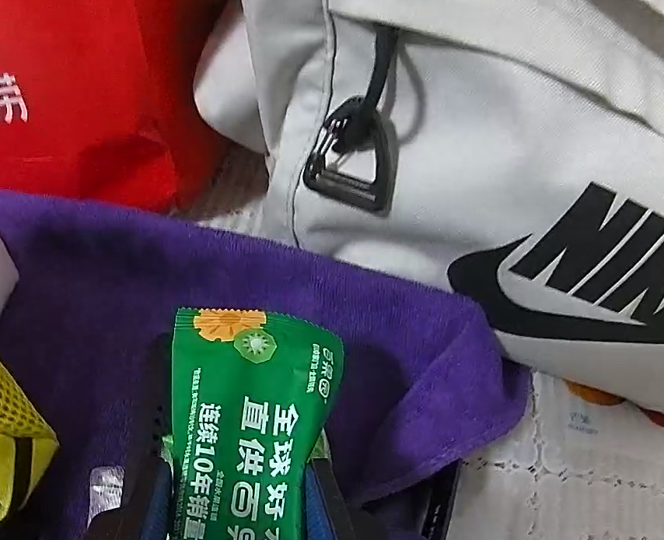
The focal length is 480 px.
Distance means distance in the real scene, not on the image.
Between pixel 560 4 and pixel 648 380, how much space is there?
15.2 cm

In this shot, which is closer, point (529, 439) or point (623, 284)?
point (623, 284)

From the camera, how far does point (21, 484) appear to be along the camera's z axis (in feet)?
0.417

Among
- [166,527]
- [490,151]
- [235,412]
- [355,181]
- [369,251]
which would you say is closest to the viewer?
[166,527]

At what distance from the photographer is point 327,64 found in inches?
6.40

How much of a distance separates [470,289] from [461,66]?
8.1 centimetres

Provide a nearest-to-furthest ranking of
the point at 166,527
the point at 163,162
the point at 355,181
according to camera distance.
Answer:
the point at 166,527 < the point at 355,181 < the point at 163,162

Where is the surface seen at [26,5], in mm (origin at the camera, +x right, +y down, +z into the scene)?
(-118, -119, 149)

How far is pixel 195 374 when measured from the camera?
0.410 ft

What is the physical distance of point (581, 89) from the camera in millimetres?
129

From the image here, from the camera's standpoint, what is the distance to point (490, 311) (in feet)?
0.582

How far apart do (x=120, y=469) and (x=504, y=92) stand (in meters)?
0.183

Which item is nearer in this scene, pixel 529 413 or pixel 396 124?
pixel 396 124

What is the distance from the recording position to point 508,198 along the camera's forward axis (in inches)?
5.82

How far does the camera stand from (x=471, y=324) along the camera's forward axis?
6.85 inches

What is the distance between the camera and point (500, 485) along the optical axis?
16.9cm

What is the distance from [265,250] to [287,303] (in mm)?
23

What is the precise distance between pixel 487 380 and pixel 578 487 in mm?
72

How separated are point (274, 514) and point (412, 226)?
0.106 metres

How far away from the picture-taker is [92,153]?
8.24 inches

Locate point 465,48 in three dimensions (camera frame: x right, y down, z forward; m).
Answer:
(0.044, -0.069, 0.134)

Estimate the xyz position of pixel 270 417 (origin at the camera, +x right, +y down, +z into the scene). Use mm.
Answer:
(-16, 39, 121)

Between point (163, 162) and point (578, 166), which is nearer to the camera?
point (578, 166)
